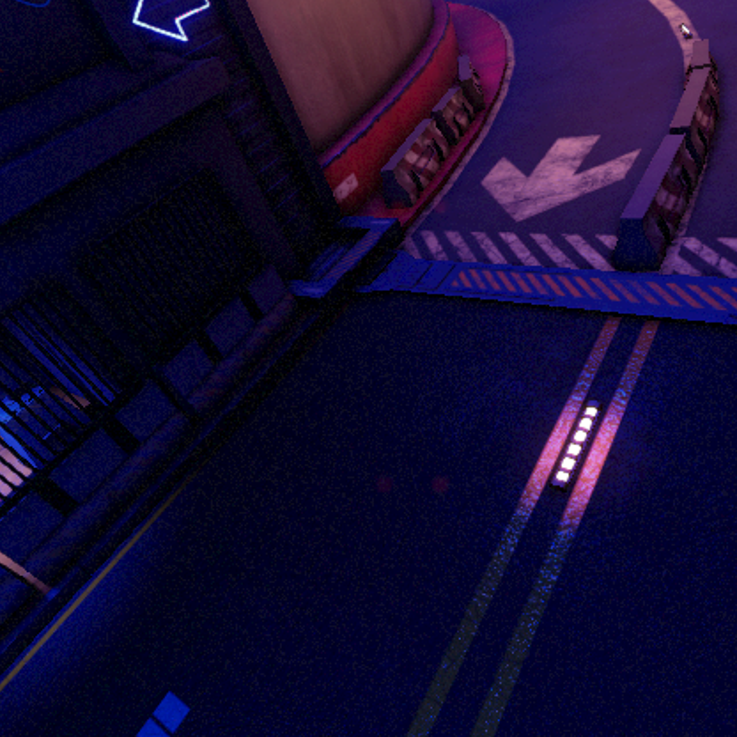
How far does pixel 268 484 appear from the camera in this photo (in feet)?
24.6

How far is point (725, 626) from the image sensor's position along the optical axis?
4425 millimetres

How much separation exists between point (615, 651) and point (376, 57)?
44.4 ft

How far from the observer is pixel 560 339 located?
7363mm

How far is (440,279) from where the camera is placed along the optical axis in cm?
933

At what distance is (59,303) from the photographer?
7827 millimetres

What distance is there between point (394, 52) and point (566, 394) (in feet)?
38.5

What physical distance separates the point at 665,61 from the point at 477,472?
1234 centimetres

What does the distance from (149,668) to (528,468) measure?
4.42m

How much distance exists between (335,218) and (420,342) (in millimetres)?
4349

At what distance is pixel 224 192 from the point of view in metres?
8.60

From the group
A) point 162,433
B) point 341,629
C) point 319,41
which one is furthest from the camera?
point 319,41

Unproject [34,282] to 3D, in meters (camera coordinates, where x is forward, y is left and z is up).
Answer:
(7.56, 4.22, 1.14)

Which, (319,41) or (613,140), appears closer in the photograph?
(613,140)

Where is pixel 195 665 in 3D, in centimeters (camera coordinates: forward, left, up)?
(608, 169, -292)

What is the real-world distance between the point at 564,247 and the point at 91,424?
7.29 metres

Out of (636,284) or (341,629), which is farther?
(636,284)

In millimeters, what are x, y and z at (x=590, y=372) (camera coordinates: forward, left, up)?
(6759, -2742, -35)

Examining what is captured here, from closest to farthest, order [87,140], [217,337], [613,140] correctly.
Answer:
[87,140]
[217,337]
[613,140]

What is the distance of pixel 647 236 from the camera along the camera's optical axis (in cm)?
734

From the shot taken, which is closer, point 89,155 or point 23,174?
point 23,174

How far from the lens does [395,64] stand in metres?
14.5

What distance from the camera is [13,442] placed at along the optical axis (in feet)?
29.7
